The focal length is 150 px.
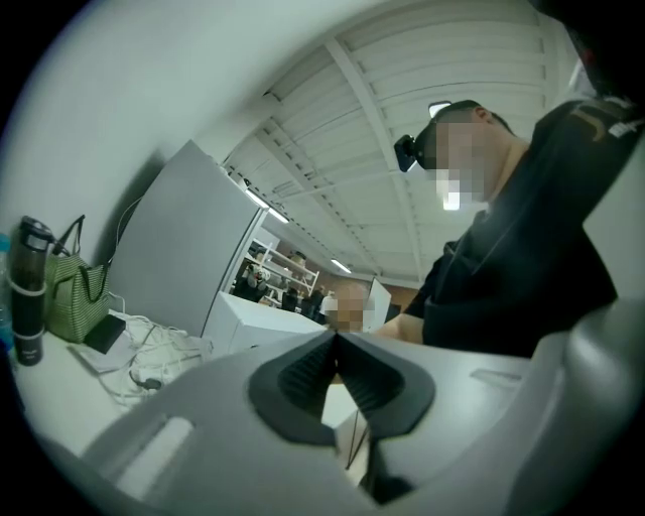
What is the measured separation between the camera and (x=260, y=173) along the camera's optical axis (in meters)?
2.57

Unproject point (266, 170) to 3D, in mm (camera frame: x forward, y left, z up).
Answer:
(2445, 1112, 1555)

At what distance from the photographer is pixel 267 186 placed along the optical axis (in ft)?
9.56

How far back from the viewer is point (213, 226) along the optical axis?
1.912 feet

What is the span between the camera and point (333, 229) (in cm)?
365.6

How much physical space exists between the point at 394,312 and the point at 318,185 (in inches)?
144.11

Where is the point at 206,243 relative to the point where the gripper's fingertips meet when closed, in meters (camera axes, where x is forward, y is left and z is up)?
(0.457, 0.543, 0.112)

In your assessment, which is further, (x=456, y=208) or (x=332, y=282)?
(x=332, y=282)

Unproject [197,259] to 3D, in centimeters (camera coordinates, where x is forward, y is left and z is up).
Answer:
(54.0, 56.3, -1.2)

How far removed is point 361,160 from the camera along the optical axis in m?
1.74

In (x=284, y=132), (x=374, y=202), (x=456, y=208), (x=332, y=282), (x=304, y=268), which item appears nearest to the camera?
(x=456, y=208)

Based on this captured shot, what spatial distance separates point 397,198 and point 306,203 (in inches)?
68.29

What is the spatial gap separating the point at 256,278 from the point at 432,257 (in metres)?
3.66

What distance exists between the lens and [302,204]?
3067 mm

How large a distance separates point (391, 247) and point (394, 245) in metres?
0.16

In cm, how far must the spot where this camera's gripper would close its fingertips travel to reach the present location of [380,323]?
275.3

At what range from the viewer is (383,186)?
2004mm

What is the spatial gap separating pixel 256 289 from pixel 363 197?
2.16 meters

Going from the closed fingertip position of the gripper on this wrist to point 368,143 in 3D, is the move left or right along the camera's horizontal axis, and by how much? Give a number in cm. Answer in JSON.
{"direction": "right", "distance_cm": 44.8}

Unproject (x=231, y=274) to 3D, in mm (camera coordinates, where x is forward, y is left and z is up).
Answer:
(684, 480, -89)

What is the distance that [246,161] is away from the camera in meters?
2.34

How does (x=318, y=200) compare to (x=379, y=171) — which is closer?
(x=379, y=171)

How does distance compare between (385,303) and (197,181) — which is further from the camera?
(385,303)

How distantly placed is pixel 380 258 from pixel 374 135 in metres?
3.42

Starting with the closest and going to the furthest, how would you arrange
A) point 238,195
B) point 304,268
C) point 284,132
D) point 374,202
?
point 238,195
point 284,132
point 374,202
point 304,268

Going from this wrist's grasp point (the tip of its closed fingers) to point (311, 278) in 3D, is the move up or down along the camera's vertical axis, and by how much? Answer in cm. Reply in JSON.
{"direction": "down", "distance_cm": 62.4}

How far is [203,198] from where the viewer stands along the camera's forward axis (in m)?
0.52
